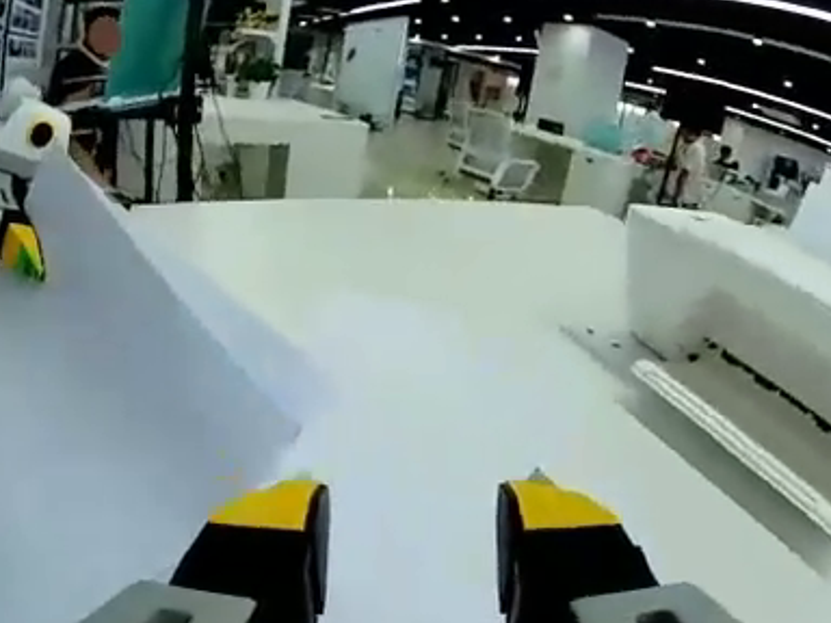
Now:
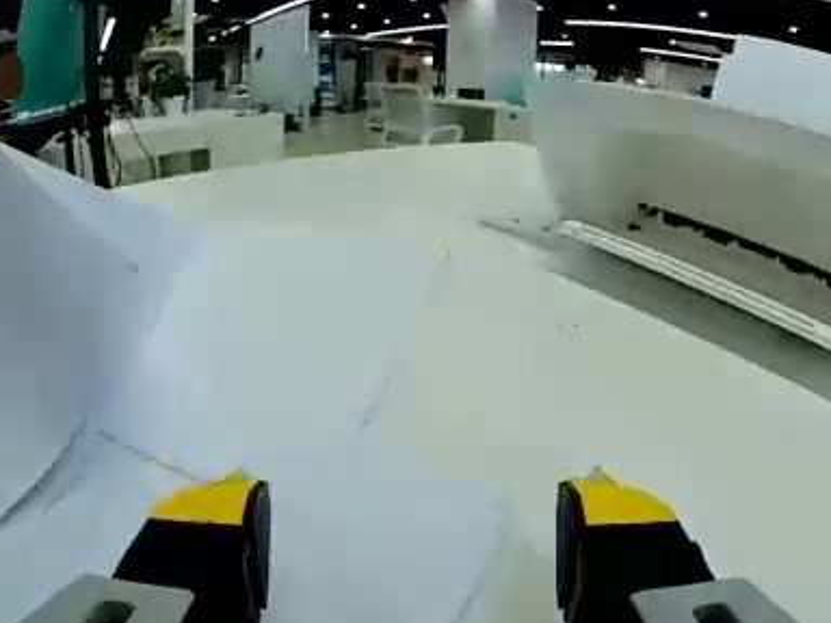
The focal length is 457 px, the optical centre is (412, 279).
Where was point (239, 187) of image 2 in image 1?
[330, 231]
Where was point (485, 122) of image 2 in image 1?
[562, 160]
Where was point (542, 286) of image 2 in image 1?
[604, 420]
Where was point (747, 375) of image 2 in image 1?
[749, 535]
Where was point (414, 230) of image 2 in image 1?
[498, 329]
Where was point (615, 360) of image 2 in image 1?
[649, 510]
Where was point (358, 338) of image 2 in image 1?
[448, 460]
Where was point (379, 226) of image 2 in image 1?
[467, 318]
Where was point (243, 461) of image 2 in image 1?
[354, 571]
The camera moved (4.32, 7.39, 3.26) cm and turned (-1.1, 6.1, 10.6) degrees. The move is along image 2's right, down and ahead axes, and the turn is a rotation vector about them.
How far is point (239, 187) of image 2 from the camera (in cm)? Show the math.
Same point in image 1: (330, 231)
Lens distortion: too large to triangulate
Depth by eye ~ 57.5 cm
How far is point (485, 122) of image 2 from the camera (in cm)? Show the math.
Same point in image 1: (562, 160)
Lens distortion: too large to triangulate
Depth by eye ~ 369.7 cm
